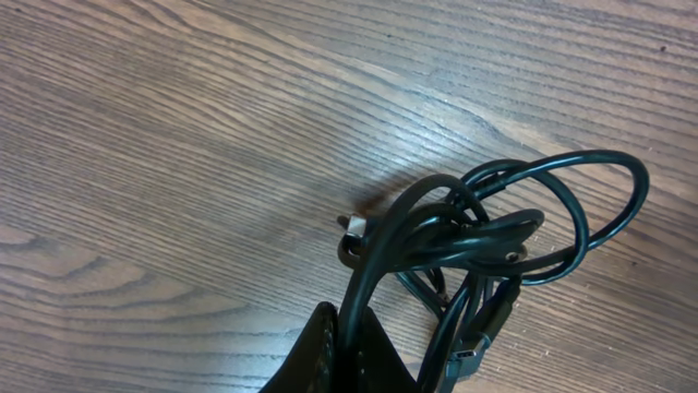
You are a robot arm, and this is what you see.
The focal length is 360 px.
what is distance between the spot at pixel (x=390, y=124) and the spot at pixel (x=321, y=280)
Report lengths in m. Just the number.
0.105
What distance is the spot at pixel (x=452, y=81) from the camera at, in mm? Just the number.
215
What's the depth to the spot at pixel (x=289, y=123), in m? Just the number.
0.214
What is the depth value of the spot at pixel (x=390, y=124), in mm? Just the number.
216
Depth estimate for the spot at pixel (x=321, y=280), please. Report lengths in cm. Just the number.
22.2
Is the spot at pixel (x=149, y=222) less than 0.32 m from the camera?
yes
